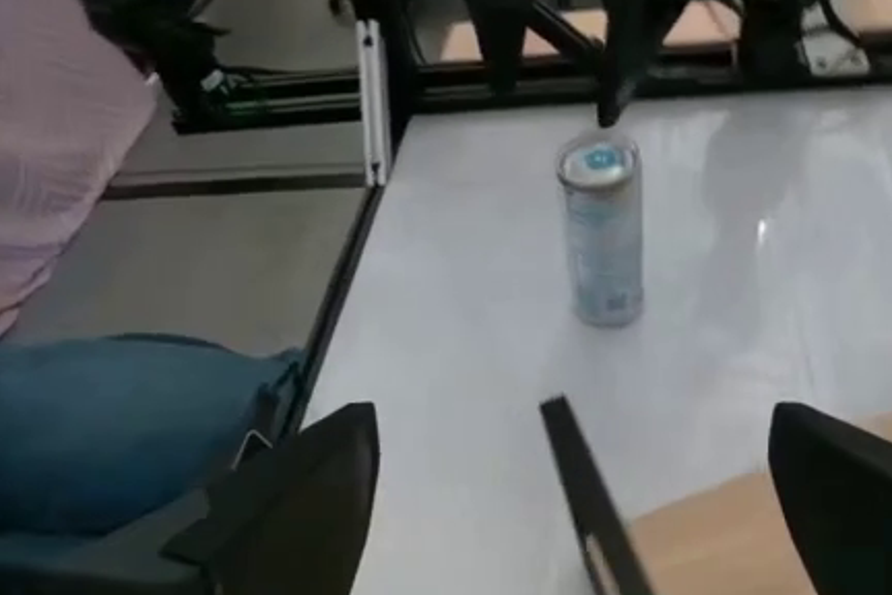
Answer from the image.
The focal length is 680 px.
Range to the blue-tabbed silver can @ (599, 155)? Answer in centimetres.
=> approximately 40.6 cm
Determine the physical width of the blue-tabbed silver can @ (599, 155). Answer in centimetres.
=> approximately 4.7 cm
